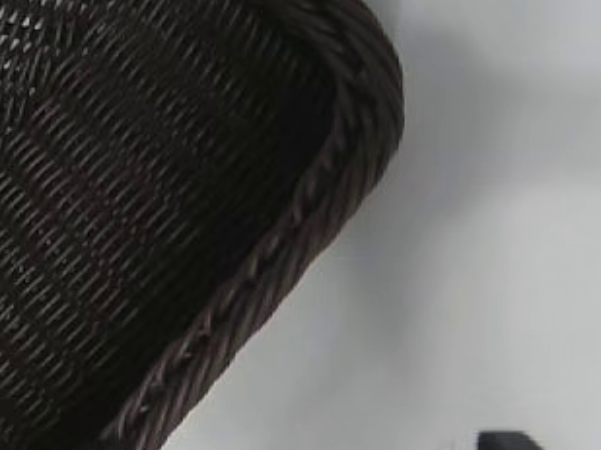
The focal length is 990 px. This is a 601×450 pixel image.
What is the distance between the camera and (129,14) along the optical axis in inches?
15.32

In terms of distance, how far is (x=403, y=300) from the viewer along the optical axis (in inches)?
13.62

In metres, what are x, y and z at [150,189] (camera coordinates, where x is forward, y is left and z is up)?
(0.383, 0.058, 0.013)

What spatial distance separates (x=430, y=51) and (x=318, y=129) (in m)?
0.05

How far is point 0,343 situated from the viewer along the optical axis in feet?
1.35

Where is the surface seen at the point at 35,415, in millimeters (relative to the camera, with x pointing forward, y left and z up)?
(406, 109, -78)

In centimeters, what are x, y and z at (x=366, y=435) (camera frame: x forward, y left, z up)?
(35.0, -2.3, -7.4)

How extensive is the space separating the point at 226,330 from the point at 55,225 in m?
0.15

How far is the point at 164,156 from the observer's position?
1.251ft

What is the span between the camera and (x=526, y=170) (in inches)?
13.00

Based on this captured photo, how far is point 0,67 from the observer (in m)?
0.39

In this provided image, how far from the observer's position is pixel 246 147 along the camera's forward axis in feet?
1.20

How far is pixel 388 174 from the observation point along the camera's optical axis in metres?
0.35

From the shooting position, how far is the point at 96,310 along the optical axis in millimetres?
394

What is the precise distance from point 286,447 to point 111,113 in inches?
5.73

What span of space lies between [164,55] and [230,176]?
0.181ft

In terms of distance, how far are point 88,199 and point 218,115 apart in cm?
6.6

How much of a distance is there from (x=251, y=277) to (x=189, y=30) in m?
0.14
